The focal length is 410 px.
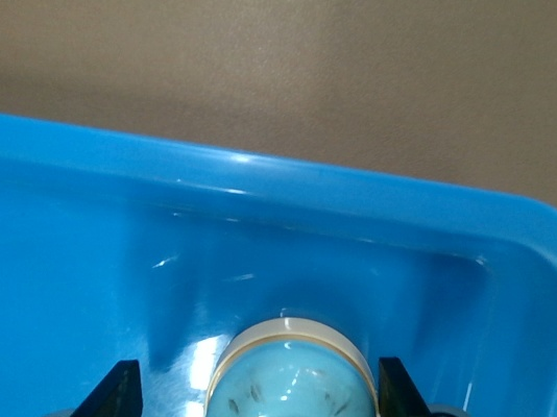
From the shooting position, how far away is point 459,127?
14.7cm

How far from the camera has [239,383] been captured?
12.1cm

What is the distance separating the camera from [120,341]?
16.2 centimetres

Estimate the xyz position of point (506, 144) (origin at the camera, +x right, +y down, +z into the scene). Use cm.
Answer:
(8.4, -2.4, 14.6)

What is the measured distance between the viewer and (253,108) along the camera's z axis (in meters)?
0.15

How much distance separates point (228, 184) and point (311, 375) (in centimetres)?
6.3

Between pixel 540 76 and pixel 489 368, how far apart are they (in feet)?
0.35

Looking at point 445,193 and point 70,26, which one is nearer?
point 445,193

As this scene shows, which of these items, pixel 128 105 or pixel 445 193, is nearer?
pixel 445 193

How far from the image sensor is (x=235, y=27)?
150 millimetres

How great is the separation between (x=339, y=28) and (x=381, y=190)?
66mm

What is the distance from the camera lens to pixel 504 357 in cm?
13.7

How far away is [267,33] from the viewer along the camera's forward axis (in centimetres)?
15.0

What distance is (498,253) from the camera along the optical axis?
0.438 ft

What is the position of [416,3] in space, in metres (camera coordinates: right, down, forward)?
(0.050, -0.074, 0.145)

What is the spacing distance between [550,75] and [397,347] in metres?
0.11

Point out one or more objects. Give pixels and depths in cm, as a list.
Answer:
- bell (293, 393): 11.7 cm
